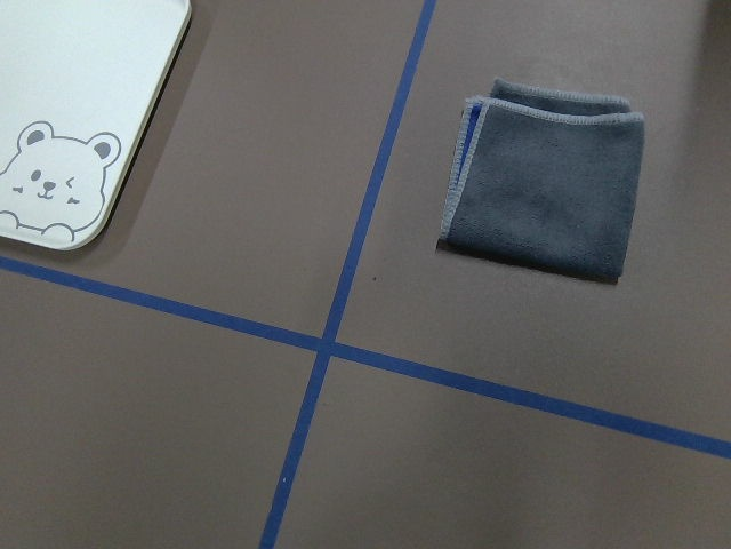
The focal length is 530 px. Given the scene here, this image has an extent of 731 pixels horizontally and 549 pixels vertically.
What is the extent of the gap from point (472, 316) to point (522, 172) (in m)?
0.111

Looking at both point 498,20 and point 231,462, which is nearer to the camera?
point 231,462

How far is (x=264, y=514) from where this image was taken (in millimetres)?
352

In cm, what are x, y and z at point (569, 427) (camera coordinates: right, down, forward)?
(13.0, 9.9, 34.0)

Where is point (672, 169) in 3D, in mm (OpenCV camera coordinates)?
(218, -74, 377)

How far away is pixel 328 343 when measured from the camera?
37.9 cm

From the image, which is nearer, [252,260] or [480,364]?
[480,364]

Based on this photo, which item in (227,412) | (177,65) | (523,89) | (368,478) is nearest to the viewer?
(368,478)

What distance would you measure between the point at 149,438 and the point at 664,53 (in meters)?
0.480

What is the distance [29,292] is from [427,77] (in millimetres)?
367

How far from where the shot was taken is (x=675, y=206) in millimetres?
370

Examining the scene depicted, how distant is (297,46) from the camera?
0.455 m

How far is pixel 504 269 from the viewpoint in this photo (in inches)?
14.75

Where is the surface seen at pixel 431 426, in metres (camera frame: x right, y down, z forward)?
(0.043, 0.102, 0.353)

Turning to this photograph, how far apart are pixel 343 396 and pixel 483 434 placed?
0.319 feet

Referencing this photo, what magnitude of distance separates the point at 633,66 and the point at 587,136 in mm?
78

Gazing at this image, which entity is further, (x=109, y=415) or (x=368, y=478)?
(x=109, y=415)

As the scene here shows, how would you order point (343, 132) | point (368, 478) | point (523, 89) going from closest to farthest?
point (368, 478)
point (523, 89)
point (343, 132)

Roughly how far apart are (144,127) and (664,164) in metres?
0.411

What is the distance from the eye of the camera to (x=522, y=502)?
33.2cm

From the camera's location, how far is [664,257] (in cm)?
36.1

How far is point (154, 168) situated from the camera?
0.442 m

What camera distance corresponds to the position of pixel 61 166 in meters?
0.455
